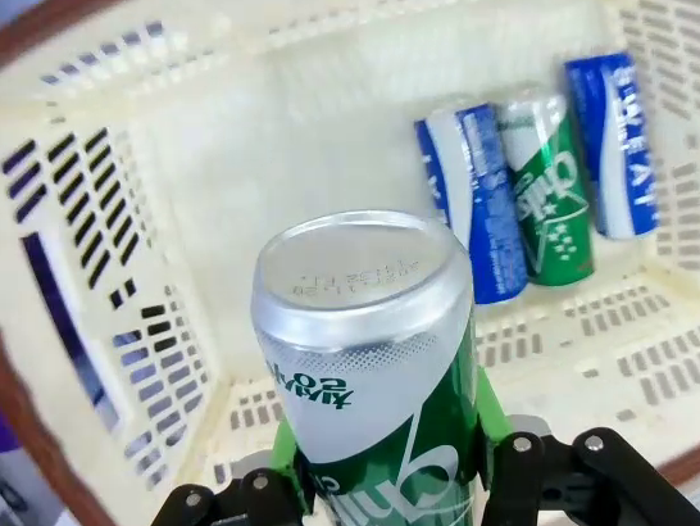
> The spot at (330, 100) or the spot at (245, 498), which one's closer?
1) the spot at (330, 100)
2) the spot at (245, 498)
2
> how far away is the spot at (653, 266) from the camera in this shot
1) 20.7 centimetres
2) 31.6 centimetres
2
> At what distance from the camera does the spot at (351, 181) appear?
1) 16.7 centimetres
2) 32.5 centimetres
2
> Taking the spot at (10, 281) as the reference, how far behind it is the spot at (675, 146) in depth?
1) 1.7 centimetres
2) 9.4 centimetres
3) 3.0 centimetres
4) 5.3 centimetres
2
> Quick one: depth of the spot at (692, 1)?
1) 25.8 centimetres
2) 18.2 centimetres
2
